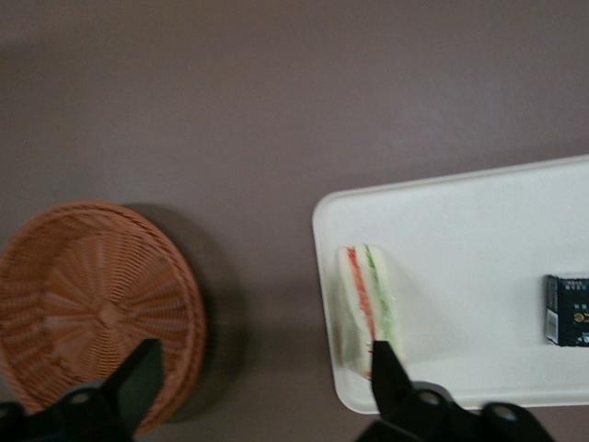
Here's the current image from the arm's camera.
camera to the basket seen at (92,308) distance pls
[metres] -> 0.470 m
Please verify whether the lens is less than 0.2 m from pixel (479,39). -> no
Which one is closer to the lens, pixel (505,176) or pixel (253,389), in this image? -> pixel (505,176)
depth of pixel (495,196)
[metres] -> 0.390 m
